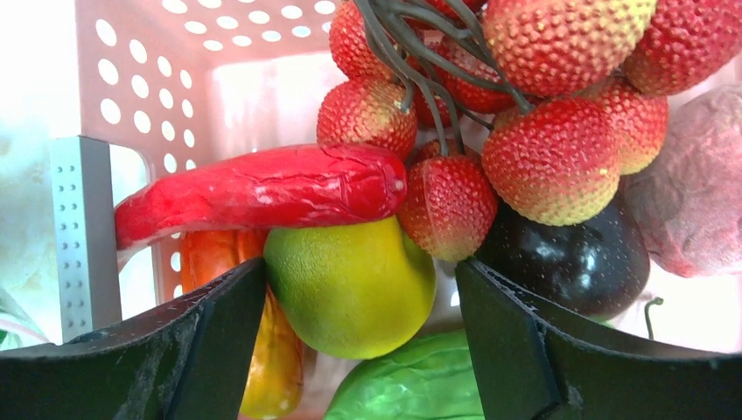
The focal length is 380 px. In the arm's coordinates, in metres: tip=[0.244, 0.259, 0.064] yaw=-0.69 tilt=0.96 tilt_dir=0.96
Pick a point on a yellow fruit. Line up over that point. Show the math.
Yellow fruit: pixel (351, 275)
Where the gripper would land: (361, 264)
Gap right in the image ~ 0.000 m
Gap up in the image ~ -0.001 m
Image right, in the arm's axes = (cos(yaw), sin(yaw)) = (cos(-0.69), sin(-0.69)) = (0.771, -0.637)
Image up, in the arm's axes = (-sin(yaw), cos(yaw)) = (0.637, 0.771)
Move = gap right * image right + gap up * image up = 0.000 * (0.771, -0.637) + (-0.001) * (0.637, 0.771) = (-0.001, -0.001) m
New position = tip + move = (0.244, 0.259) + (-0.001, -0.001) = (0.243, 0.258) m
Distance to move = sqrt((-0.001)**2 + (-0.001)**2) = 0.001 m
Lined up before the move (within 0.02 m)? 0.001 < 0.02, so yes
